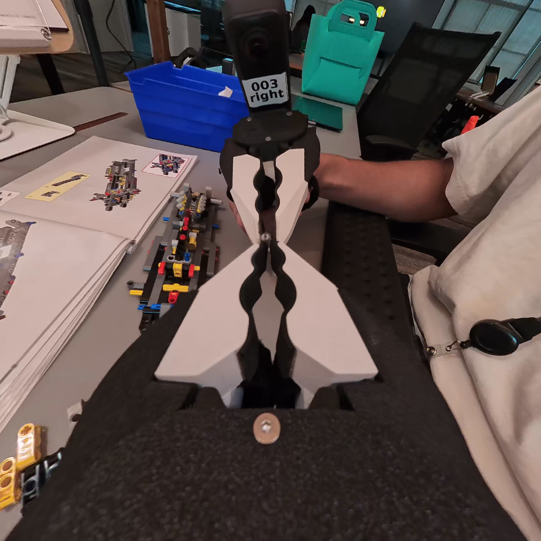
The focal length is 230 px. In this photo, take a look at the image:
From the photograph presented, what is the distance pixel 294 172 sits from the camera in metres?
0.188

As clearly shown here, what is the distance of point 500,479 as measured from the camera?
0.599ft

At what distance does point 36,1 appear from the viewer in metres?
0.324

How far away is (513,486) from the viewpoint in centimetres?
17.9

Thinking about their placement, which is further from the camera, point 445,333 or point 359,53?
point 359,53

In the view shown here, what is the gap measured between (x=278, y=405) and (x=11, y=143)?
55.0cm

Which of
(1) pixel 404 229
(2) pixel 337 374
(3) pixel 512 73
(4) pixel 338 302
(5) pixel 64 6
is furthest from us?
(3) pixel 512 73

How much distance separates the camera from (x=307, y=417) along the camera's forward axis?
0.052m

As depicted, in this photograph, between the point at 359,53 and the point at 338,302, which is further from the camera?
the point at 359,53

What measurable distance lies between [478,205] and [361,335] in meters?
0.336

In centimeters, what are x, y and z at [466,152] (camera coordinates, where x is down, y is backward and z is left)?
(-15.1, -29.1, -25.1)

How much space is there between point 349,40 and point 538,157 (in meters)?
1.129

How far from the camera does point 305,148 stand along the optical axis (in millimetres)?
201

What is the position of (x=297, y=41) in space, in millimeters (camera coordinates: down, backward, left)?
(-3403, -3374, -408)

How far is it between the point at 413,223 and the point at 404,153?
2.193 feet

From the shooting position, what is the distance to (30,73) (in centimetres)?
257.8

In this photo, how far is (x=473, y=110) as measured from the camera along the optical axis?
3.374 metres

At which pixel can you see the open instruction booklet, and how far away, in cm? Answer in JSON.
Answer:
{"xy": [88, 204], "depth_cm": 29.3}
